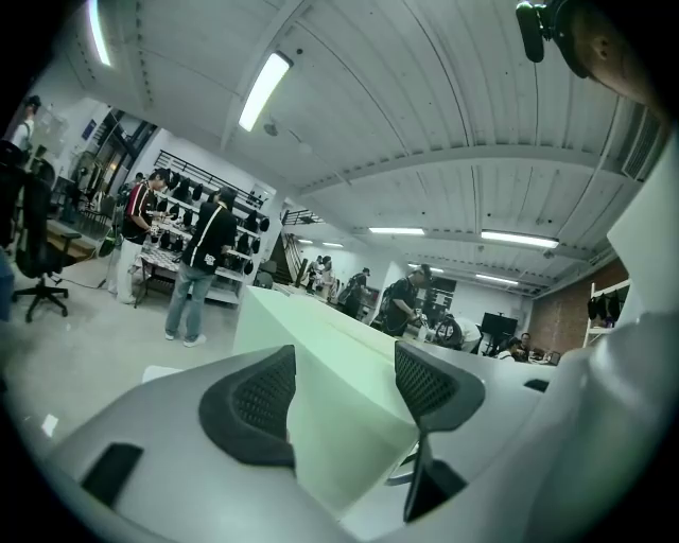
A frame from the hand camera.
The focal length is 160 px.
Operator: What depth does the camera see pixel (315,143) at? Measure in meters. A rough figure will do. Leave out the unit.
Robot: 2.03
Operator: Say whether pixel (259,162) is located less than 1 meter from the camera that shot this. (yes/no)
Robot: no
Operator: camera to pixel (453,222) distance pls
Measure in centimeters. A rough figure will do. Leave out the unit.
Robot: 269
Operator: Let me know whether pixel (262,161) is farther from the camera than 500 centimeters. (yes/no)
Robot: no
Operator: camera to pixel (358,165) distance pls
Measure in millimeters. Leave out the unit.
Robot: 2262
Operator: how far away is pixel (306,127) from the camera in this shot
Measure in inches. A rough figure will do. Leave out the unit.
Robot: 69
